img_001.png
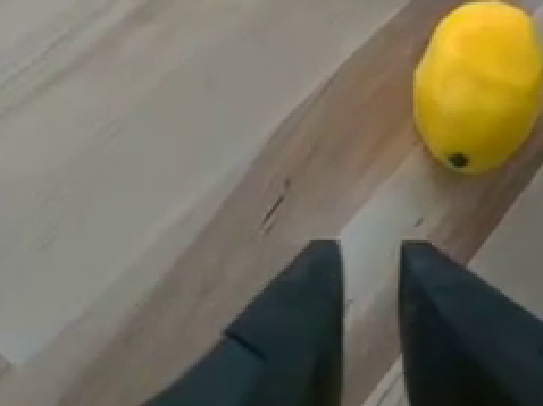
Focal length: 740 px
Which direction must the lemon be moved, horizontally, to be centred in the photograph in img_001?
Left.
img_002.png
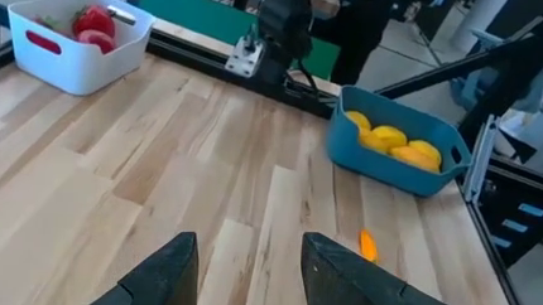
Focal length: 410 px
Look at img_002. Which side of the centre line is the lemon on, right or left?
Right.
